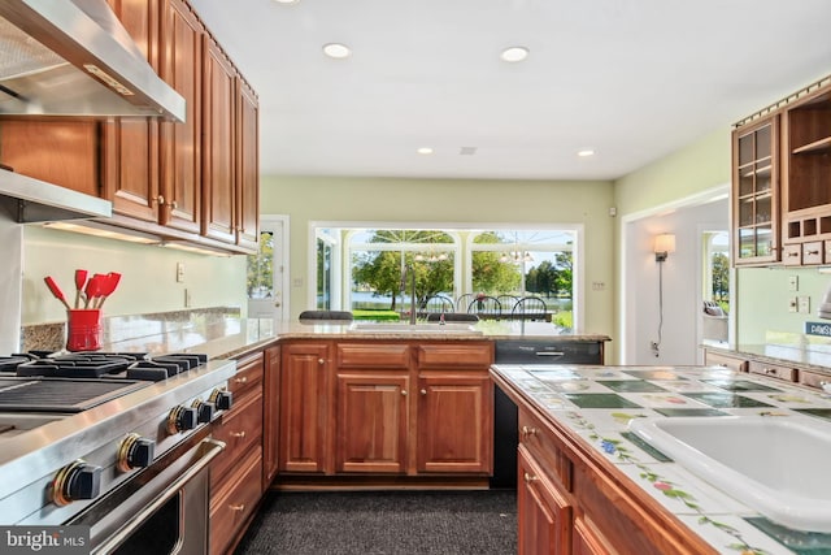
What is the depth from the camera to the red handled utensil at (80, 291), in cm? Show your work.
Opposite edges: (80, 269), (80, 308)
Actual size across the view ≈ 14.4 cm
Size in the image = 308 − 269 = 39 px
Focal length ≈ 460 px
Depth = focal length × actual size / size in the image = 460 × 14.4 / 39 = 169.8 cm
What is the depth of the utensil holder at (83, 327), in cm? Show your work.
Opposite edges: (83, 308), (83, 351)
Actual size across the view ≈ 15.4 cm
Size in the image = 351 − 308 = 43 px
Depth = focal length × actual size / size in the image = 460 × 15.4 / 43 = 164.7 cm
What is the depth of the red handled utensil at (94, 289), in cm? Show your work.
Opposite edges: (98, 273), (88, 309)
Actual size across the view ≈ 13.9 cm
Size in the image = √((98 − 88)² + (309 − 273)²) = 37 px
Depth = focal length × actual size / size in the image = 460 × 13.9 / 37 = 172.8 cm
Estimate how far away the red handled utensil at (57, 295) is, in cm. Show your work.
Opposite edges: (45, 276), (70, 310)
Actual size across the view ≈ 14.5 cm
Size in the image = √((70 − 45)² + (310 − 276)²) = 42 px
Depth = focal length × actual size / size in the image = 460 × 14.5 / 42 = 158.8 cm
